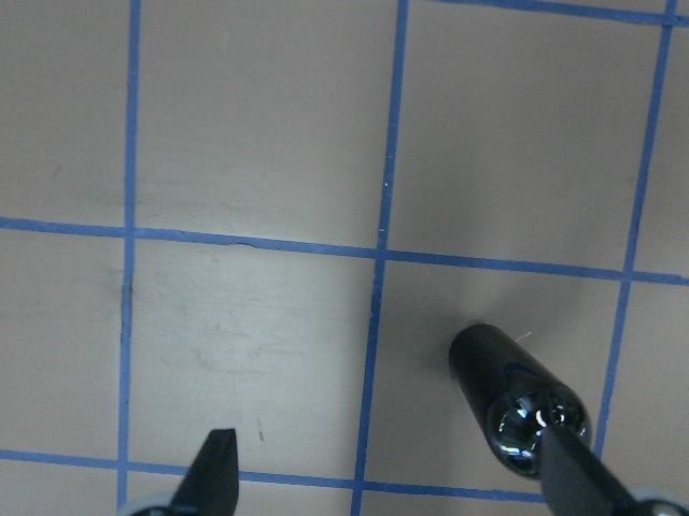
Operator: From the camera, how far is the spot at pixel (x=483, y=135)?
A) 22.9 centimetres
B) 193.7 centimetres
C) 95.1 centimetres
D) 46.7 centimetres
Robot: D
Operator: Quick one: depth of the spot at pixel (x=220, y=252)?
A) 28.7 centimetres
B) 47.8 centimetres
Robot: B
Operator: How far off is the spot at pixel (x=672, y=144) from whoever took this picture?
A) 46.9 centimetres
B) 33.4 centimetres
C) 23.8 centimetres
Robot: A
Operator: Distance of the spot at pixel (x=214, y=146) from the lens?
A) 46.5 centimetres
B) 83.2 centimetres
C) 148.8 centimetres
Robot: A
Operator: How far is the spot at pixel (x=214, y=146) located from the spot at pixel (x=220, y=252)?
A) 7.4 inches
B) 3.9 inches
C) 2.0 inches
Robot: B
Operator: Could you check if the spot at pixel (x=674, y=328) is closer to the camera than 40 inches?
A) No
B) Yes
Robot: B
